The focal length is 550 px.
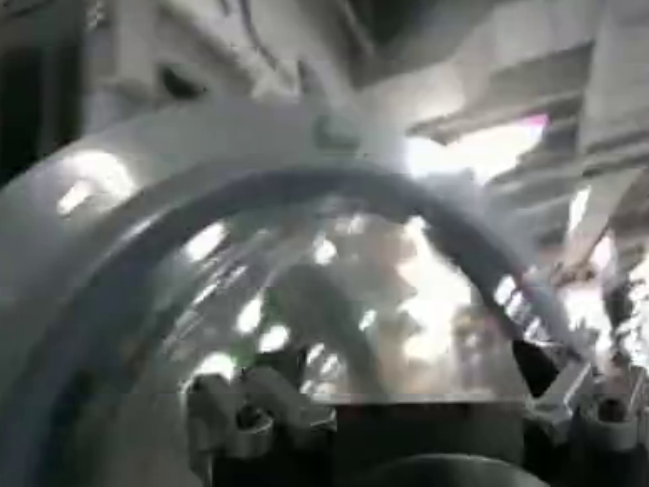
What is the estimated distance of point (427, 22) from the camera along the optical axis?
563.9cm

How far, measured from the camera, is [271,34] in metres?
3.496

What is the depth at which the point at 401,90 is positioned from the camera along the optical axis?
606.4 cm

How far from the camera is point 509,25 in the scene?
549.0cm

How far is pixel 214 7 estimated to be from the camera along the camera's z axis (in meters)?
2.785

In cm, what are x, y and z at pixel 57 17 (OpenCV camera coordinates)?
(-21.2, -18.2, 46.3)

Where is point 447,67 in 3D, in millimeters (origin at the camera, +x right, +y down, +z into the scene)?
(1322, -1880, 5714)

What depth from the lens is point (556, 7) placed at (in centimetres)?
529.6

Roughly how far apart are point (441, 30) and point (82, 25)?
18.600 ft

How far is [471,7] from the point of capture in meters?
5.455

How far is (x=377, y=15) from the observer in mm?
5903

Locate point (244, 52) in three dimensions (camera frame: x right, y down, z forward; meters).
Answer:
(-0.423, -1.032, 3.013)

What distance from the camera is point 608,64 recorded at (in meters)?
5.987
